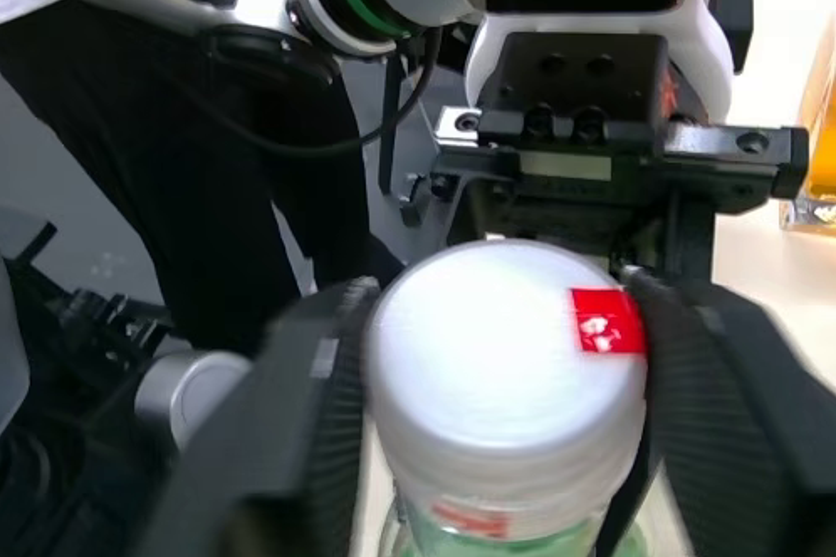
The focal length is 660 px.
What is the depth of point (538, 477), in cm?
7.8
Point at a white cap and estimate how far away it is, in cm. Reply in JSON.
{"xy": [504, 348], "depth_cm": 8.6}
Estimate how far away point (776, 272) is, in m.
0.31
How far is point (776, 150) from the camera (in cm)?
11.9
